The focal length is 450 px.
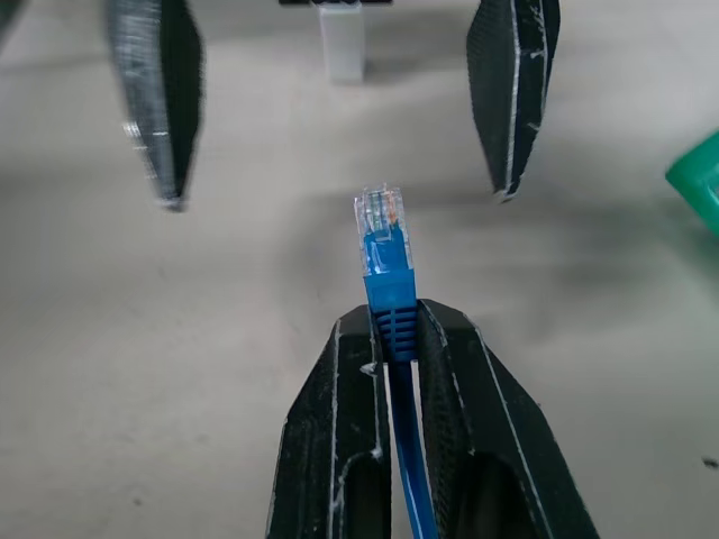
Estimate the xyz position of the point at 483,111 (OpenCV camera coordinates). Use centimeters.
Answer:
(3.3, -4.1, 11.4)

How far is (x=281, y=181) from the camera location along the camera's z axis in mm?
177

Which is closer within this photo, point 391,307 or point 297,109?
point 391,307

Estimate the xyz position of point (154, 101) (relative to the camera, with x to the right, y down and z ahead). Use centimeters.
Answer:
(-4.1, -3.5, 9.2)

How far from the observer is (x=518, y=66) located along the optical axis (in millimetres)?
95

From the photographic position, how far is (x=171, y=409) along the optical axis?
0.13 meters

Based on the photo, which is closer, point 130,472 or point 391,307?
point 391,307

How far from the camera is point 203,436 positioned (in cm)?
12.9

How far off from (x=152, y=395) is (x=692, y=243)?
18.9 centimetres

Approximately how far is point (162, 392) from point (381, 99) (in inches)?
5.89

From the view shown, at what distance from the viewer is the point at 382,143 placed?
0.18 m

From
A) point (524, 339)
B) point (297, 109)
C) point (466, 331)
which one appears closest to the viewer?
point (466, 331)

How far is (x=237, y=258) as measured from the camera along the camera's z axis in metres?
0.16

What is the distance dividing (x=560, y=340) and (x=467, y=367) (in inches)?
3.23

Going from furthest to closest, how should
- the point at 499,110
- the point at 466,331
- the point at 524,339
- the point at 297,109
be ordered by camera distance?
the point at 297,109 > the point at 524,339 > the point at 499,110 > the point at 466,331

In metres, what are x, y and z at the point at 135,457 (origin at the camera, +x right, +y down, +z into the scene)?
(-0.063, 0.054, 0.127)

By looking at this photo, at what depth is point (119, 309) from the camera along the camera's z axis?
15.2 centimetres

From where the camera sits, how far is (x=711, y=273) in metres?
0.15

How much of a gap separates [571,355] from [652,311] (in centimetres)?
3.3

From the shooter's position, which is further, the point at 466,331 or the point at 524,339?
the point at 524,339

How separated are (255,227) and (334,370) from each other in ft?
0.35

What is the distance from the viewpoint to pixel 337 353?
0.248ft
